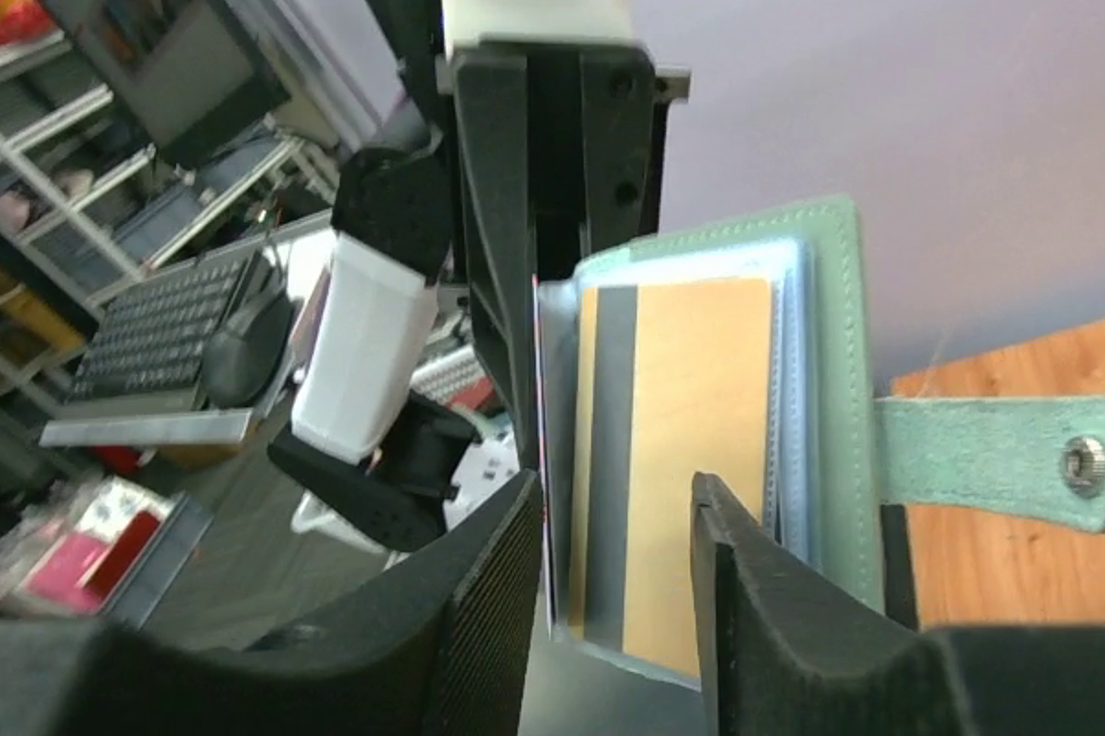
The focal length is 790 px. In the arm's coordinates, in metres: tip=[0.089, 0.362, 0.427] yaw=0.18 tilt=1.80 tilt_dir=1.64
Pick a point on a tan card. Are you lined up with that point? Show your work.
Tan card: pixel (689, 446)
Spot straight below the gripper: below the picture
Error right in the picture ≈ 0.010 m
Error up in the picture ≈ 0.018 m
Picture right, in the arm's axes = (cos(yaw), sin(yaw)) = (cos(0.18), sin(0.18)) = (0.984, 0.179)
Picture up, in the arm's axes = (-sin(yaw), cos(yaw)) = (-0.179, 0.984)
Move = error right * picture right + error up * picture up = 0.010 * (0.984, 0.179) + 0.018 * (-0.179, 0.984) = (0.007, 0.020) m
Goal = tip + move = (0.089, 0.362) + (0.007, 0.020) = (0.096, 0.382) m
Length of the move = sqrt(0.007^2 + 0.020^2) = 0.021 m
Lined up (within 0.02 m)? 0.021 >= 0.02, so no
